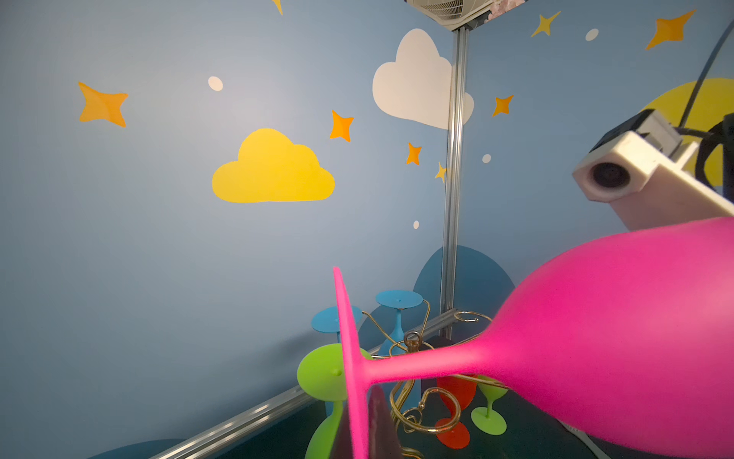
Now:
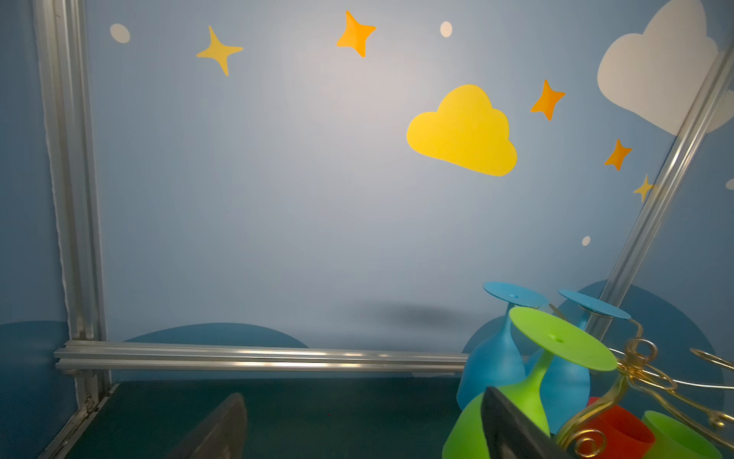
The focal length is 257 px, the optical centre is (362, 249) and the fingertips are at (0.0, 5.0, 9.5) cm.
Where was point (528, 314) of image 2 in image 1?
[313, 360]
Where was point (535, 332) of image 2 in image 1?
[313, 377]
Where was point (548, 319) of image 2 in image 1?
[334, 352]
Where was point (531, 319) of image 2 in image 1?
[312, 365]
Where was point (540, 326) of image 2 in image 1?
[322, 366]
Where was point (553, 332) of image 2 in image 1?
[335, 366]
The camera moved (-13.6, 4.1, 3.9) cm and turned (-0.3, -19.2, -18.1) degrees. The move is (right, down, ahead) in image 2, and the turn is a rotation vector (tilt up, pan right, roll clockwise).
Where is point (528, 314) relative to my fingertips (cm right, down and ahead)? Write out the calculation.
Match in image 1: (313, 360)
Lens distortion: small
With the camera's turn undone = (313, 360) rotated by (0.3, 19.2, 18.1) degrees = (368, 349)
Disparity in x = 368 - 528 = -160 px
Pixels from centre = 368 - 362 = 6 px
Depth = (focal length × move right - pixels from centre × move ahead) / disparity = (257 × (-13.6) - 6 × 3.9) / (-160) = (-3495.2 - 23.4) / (-160) = -3518.6 / (-160) = 22.0 cm
Right of the camera ≈ 14.3 cm
Down from the camera ≈ 5.2 cm
From the fingertips = (right, down, depth) - fingertips = (14.3, 5.2, 22.0) - (0.0, 5.0, 9.5) = (14.3, 0.2, 12.5) cm
If I closed now, would that point be between the fingertips? no
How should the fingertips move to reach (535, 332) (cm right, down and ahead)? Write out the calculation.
Match in image 1: (313, 377)
Lens distortion: small
With the camera's turn undone = (313, 377) rotated by (0.3, 19.2, 18.1) degrees = (362, 364)
Disparity in x = 362 - 535 = -173 px
Pixels from centre = 362 - 362 = 0 px
Depth = (focal length × move right - pixels from centre × move ahead) / disparity = (257 × (-13.6) - 0 × 3.9) / (-173) = (-3495.2 - 0) / (-173) = -3495.2 / (-173) = 20.2 cm
Right of the camera ≈ 13.6 cm
Down from the camera ≈ 6.1 cm
From the fingertips = (right, down, depth) - fingertips = (13.6, 6.1, 20.2) - (0.0, 5.0, 9.5) = (13.6, 1.1, 10.7) cm
If I closed now, would that point be between the fingertips? no
